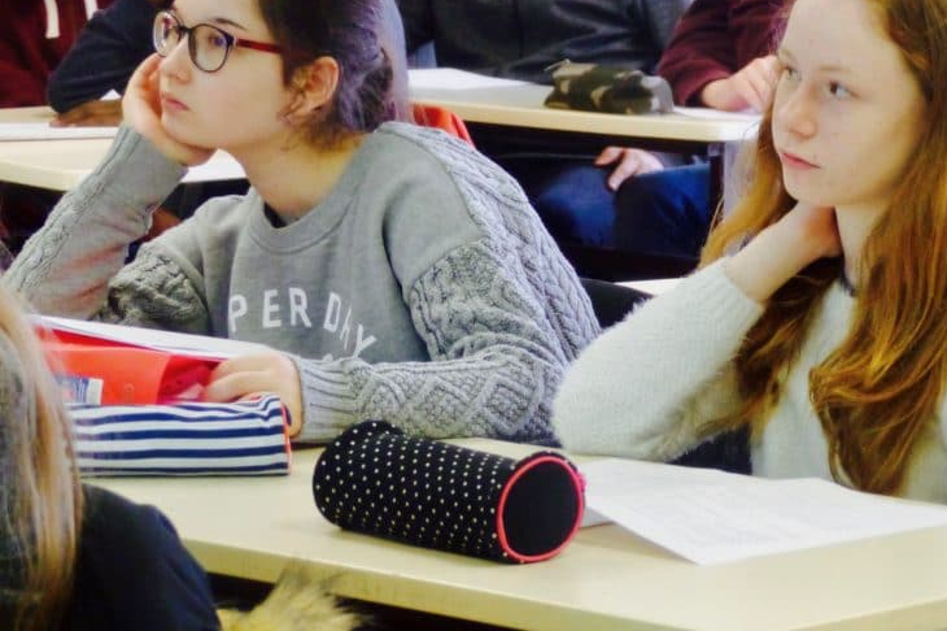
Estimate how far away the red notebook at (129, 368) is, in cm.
319.4
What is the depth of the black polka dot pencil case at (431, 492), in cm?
256.5
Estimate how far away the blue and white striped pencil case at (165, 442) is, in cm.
297.7
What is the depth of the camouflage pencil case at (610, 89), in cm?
681.1
